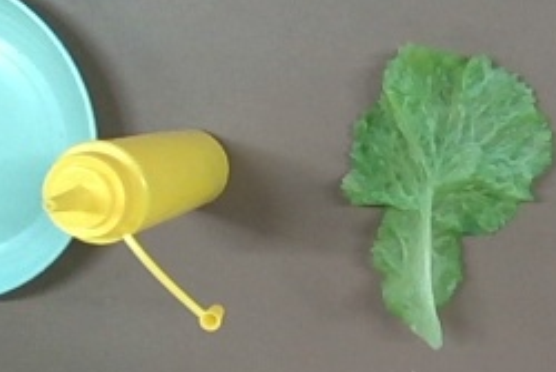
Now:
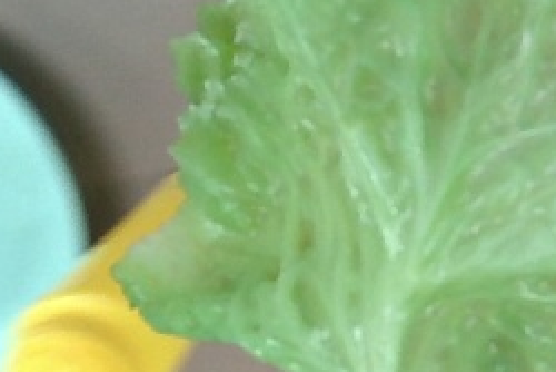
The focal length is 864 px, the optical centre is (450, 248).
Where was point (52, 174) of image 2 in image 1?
[85, 118]
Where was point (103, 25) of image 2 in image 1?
[140, 23]
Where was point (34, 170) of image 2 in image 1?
[73, 117]
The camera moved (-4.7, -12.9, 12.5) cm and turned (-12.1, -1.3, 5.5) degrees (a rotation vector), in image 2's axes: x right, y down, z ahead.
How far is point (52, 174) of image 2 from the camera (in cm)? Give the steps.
Match in image 1: (85, 118)
Lens distortion: small
With the camera's turn undone = (85, 118) rotated by (12.1, 1.3, -5.5) degrees = (70, -38)
Disparity in y = -38 - 174 = -212 px
Pixels from centre = -38 - 248 = -286 px
Depth = (focal length * move down - pixels from centre * move ahead) / disparity = (864 * (-12.9) - (-286) * 12.5) / (-212) = (-11145.6 - (-3575)) / (-212) = -7570.6 / (-212) = 35.7 cm
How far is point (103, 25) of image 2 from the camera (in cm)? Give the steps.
Match in image 1: (140, 23)
Lens distortion: small
With the camera's turn undone = (140, 23) rotated by (12.1, 1.3, -5.5) degrees = (108, -150)
Disparity in y = -150 - 25 = -175 px
Pixels from centre = -150 - 248 = -398 px
Depth = (focal length * move down - pixels from centre * move ahead) / disparity = (864 * (-12.9) - (-398) * 12.5) / (-175) = (-11145.6 - (-4975)) / (-175) = -6170.6 / (-175) = 35.3 cm
